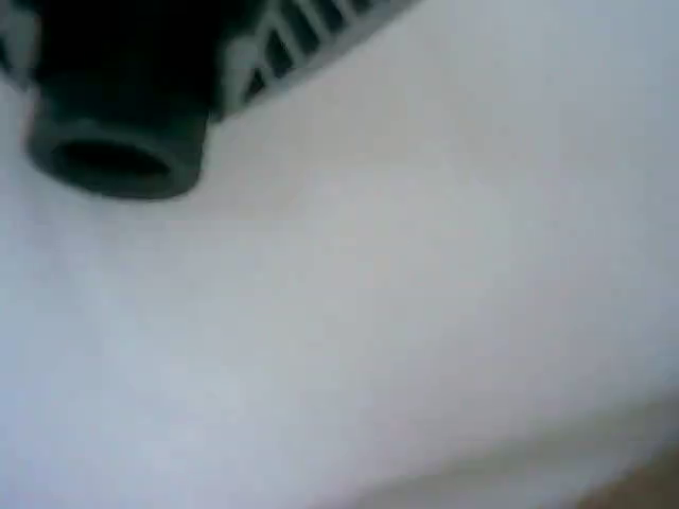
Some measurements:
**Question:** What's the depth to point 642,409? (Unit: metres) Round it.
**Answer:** 0.14 m

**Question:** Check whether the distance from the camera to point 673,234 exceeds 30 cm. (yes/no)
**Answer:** no

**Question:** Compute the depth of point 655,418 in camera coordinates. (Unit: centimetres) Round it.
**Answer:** 14 cm

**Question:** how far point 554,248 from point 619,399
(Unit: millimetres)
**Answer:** 49 mm

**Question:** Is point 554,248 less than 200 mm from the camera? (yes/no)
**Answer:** yes

